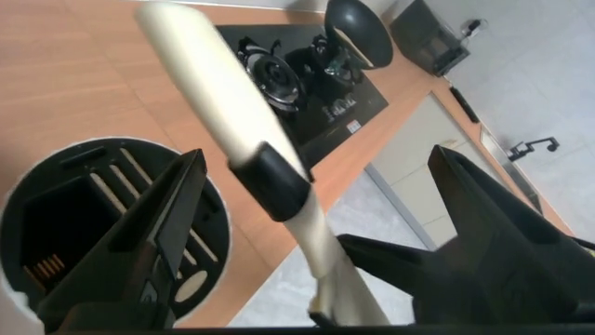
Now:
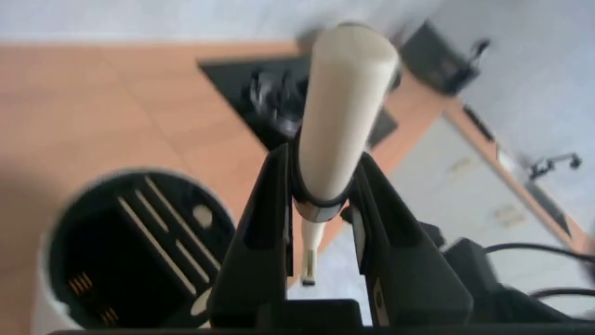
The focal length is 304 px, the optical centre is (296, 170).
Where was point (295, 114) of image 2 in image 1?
[284, 88]
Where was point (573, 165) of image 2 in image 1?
[550, 148]
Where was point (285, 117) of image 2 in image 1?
[274, 91]
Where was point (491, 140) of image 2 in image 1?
[475, 122]
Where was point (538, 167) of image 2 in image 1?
[517, 150]
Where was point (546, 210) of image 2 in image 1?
[522, 192]
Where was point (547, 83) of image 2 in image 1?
[532, 66]
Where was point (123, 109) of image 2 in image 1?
[95, 72]
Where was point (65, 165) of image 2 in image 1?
[27, 133]
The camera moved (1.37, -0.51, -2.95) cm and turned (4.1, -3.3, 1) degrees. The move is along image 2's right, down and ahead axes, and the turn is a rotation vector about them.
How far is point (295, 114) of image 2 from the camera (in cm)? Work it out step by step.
Match in image 1: (284, 88)
Lens distortion: small
Without the rotation = (284, 88) rotated by (-4.1, 3.3, -1) degrees = (300, 111)
Shift in x = 300 − 295 = 5 px, too small to triangulate
Depth ≈ 71.6 cm
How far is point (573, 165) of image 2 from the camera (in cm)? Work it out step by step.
Match in image 1: (550, 148)
Lens distortion: small
Without the rotation = (550, 148) rotated by (-4.1, 3.3, -1) degrees = (580, 164)
Shift in x = 580 − 573 = 7 px, too small to triangulate
Depth ≈ 179.2 cm
